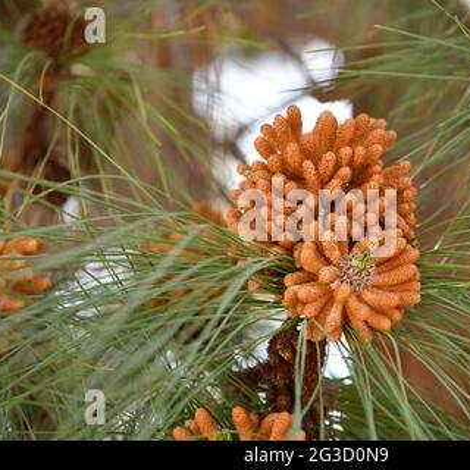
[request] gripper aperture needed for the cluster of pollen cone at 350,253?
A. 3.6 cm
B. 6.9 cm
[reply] B. 6.9 cm
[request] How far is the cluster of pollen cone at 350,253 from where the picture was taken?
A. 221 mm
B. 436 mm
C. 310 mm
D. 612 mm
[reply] D. 612 mm
